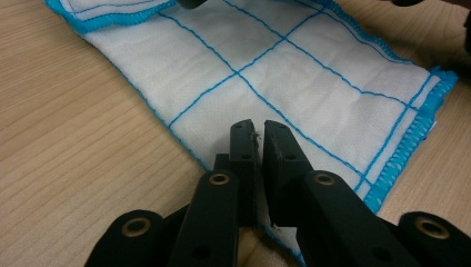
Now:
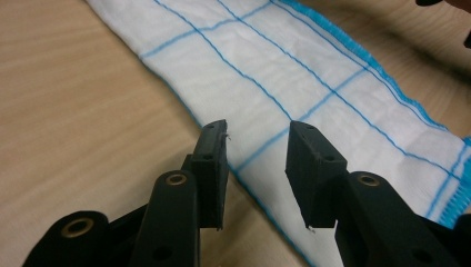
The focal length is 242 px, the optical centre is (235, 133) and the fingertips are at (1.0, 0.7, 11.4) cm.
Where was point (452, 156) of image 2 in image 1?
[413, 88]
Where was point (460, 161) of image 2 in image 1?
[421, 92]
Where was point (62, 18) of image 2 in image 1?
out of view
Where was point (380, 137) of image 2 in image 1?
[334, 78]
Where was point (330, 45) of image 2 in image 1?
out of view
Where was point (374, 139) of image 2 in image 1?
[327, 81]
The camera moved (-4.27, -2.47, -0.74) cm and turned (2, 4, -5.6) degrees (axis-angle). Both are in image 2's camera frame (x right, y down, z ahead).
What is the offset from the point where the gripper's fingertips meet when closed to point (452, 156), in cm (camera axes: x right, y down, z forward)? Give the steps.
In image 1: (413, 88)
Lens distortion: small
Without the rotation = (413, 88) rotated by (-2, -4, 5.6) degrees = (390, 114)
Parallax in x = 390 - 452 = -62 px
Pixels from centre = 390 - 235 = 155 px
Depth = (focal length * move right - pixels from centre * move ahead) / parallax = (242 * (-4.27) - 155 * (-0.74)) / (-62) = (-1033.34 - (-114.7)) / (-62) = -918.64 / (-62) = 14.8 cm
Right of the camera = (x - centre x) * depth / focal length = (452 - 235) * 14.8 / 242 = 13.3 cm
Down from the camera = (y - centre y) * depth / focal length = (156 - 133) * 14.8 / 242 = 1.4 cm
From the fingertips = (right, down, depth) - fingertips = (13.3, 1.4, 14.8) - (1.0, 0.7, 11.4) = (12.3, 0.7, 3.4) cm
Would the fingertips close on that exact spot? no
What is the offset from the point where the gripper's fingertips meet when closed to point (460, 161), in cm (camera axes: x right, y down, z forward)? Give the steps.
In image 1: (421, 92)
Lens distortion: small
Without the rotation = (421, 92) rotated by (-2, -4, 5.6) degrees = (397, 119)
Parallax in x = 397 - 460 = -63 px
Pixels from centre = 397 - 235 = 162 px
Depth = (focal length * move right - pixels from centre * move ahead) / parallax = (242 * (-4.27) - 162 * (-0.74)) / (-63) = (-1033.34 - (-119.88)) / (-63) = -913.46 / (-63) = 14.5 cm
Right of the camera = (x - centre x) * depth / focal length = (460 - 235) * 14.5 / 242 = 13.5 cm
Down from the camera = (y - centre y) * depth / focal length = (161 - 133) * 14.5 / 242 = 1.7 cm
From the fingertips = (right, down, depth) - fingertips = (13.5, 1.7, 14.5) - (1.0, 0.7, 11.4) = (12.5, 1.0, 3.1) cm
Would the fingertips close on that exact spot? no
